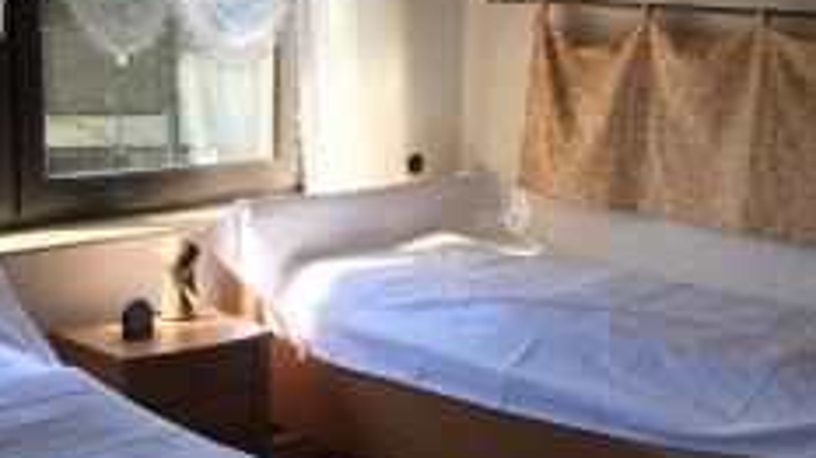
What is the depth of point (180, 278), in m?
3.73
